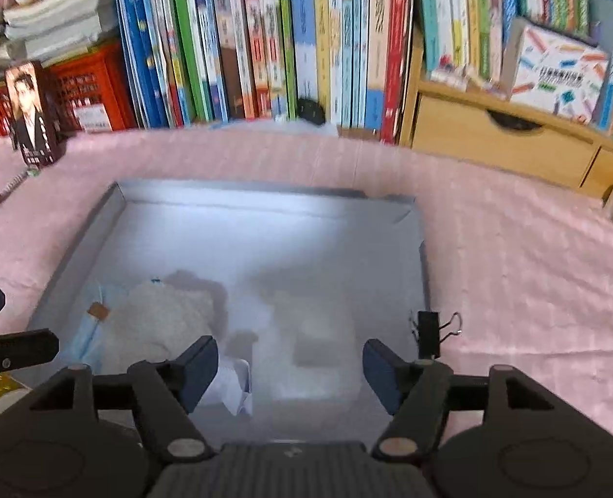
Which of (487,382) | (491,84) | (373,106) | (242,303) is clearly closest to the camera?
(487,382)

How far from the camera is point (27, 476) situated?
0.037 m

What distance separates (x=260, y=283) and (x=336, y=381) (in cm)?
9.9

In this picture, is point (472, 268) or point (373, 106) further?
point (373, 106)

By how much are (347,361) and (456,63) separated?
357 mm

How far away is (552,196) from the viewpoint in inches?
14.16

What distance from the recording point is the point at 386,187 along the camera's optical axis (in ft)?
1.198

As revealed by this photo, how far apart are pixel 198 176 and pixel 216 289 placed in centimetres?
16.2

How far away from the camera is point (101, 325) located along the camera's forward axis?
245mm

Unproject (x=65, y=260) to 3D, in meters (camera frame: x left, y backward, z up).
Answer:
(0.209, -0.266, -0.009)

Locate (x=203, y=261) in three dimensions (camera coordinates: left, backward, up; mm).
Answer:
(88, -300, -10)

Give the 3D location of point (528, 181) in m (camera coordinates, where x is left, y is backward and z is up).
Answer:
(-0.269, -0.376, 0.082)

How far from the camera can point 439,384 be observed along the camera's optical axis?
0.081 m

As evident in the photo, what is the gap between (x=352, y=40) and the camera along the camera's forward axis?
0.368 m

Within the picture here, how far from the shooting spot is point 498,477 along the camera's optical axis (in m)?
0.044

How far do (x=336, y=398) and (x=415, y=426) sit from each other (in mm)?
172

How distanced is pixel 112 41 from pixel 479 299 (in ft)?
1.645

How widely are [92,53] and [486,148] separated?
0.492 metres

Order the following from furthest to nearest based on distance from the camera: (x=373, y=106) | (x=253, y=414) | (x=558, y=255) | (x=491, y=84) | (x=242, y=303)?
(x=373, y=106) > (x=491, y=84) > (x=558, y=255) > (x=242, y=303) > (x=253, y=414)

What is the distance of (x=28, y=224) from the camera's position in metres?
0.340

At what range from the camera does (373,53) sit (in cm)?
37.4

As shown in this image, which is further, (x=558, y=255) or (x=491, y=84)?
(x=491, y=84)

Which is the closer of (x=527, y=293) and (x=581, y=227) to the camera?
(x=527, y=293)
